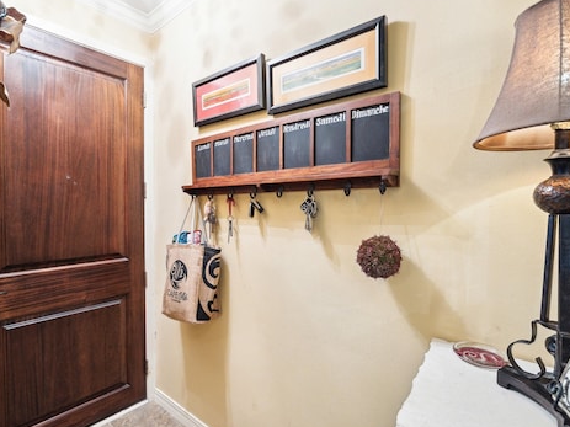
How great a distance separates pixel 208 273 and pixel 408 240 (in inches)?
37.2

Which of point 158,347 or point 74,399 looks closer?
point 74,399

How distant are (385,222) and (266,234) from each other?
542mm

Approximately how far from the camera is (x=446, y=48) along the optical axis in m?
0.96

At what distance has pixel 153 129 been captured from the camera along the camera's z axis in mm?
1958

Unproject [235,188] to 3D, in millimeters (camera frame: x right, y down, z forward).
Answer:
(-235, -115, 1437)

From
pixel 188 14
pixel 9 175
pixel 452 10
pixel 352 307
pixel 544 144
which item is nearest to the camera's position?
pixel 544 144

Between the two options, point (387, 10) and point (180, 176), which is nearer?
point (387, 10)

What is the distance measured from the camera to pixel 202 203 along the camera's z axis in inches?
65.6

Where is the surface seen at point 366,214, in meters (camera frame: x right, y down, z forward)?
(0.29, 0.00, 1.12)

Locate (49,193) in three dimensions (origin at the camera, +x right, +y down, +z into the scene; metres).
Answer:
(-1.23, -0.10, 1.56)

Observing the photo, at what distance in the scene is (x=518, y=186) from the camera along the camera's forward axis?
34.1 inches

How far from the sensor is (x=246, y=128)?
1392 mm

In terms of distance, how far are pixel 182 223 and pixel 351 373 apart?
1.17 meters

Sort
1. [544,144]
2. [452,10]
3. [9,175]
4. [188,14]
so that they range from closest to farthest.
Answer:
[544,144], [452,10], [9,175], [188,14]

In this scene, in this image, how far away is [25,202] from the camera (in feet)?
4.89

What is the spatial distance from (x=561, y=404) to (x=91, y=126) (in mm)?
2124

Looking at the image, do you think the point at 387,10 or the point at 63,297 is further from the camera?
the point at 63,297

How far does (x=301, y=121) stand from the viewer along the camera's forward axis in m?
1.22

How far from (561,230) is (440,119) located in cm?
47

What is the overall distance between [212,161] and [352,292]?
92cm

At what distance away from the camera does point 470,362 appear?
2.72 ft

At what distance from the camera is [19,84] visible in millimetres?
1457
